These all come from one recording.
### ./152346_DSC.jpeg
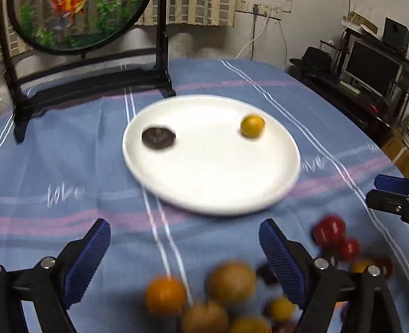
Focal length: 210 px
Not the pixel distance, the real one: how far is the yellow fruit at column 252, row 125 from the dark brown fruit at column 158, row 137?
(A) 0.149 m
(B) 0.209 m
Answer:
A
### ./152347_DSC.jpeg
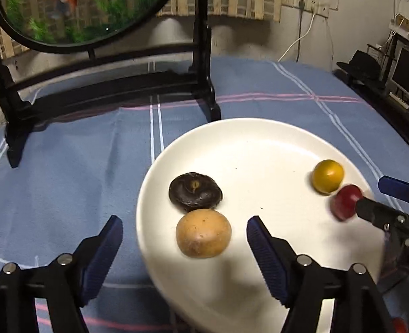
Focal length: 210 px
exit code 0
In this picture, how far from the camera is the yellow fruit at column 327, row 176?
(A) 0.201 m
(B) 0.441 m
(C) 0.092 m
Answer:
A
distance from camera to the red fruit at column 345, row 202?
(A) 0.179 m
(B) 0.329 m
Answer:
A
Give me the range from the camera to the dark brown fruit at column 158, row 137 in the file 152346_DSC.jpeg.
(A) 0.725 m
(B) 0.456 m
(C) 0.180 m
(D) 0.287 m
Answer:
D
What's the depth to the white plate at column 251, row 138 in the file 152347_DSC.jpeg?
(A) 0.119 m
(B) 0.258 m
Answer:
B
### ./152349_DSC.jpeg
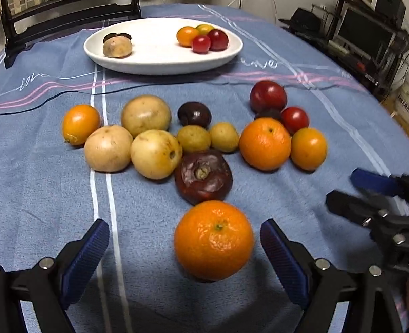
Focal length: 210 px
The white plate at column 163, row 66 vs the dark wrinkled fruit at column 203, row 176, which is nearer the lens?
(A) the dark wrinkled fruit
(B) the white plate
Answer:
A
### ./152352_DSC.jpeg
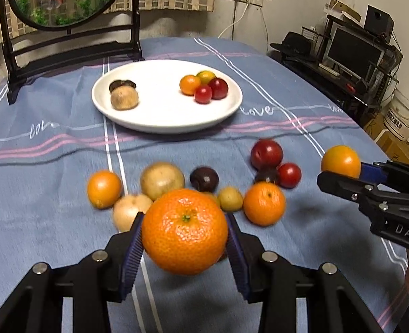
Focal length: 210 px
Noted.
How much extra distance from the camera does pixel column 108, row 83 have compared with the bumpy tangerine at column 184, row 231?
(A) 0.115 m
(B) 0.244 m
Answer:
B
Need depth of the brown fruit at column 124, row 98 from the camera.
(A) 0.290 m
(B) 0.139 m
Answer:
A
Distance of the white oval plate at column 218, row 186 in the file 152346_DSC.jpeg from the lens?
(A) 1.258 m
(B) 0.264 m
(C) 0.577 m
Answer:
B
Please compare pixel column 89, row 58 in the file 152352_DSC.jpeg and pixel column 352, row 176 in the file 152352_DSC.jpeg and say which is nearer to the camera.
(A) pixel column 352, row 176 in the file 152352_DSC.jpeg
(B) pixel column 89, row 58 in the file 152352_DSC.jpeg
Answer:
A
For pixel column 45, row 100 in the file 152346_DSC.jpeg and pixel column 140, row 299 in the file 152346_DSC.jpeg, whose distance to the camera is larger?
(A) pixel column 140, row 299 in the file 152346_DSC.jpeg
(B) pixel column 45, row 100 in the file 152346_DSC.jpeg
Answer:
B
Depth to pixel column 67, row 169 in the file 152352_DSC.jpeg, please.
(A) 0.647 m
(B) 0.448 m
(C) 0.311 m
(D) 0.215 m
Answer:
D
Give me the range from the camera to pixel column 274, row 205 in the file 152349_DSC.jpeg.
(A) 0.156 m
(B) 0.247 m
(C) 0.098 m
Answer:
A
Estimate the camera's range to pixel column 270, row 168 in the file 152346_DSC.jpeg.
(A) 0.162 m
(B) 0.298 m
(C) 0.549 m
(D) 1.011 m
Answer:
B
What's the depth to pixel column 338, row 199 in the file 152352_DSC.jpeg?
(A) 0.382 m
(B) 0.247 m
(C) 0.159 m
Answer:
B
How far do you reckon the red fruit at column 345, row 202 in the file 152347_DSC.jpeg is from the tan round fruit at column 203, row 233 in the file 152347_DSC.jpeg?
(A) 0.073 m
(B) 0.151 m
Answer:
B
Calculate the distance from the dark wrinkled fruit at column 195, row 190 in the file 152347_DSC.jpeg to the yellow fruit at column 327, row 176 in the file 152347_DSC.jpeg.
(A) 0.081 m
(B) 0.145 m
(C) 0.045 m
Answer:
B
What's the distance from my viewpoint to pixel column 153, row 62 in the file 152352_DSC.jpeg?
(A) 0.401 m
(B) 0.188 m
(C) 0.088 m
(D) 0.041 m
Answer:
A
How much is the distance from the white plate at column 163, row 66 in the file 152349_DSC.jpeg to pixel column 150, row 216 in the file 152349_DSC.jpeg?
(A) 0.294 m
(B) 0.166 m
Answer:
B
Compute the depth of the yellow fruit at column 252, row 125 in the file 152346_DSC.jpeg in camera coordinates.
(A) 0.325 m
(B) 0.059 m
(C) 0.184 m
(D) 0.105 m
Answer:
A
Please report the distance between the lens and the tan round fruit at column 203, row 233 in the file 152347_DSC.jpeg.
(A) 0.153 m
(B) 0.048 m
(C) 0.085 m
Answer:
A
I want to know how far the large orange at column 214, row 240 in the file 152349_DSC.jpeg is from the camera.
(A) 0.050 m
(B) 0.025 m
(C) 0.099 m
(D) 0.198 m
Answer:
C
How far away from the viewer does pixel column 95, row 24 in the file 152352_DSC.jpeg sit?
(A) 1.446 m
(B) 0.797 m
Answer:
B
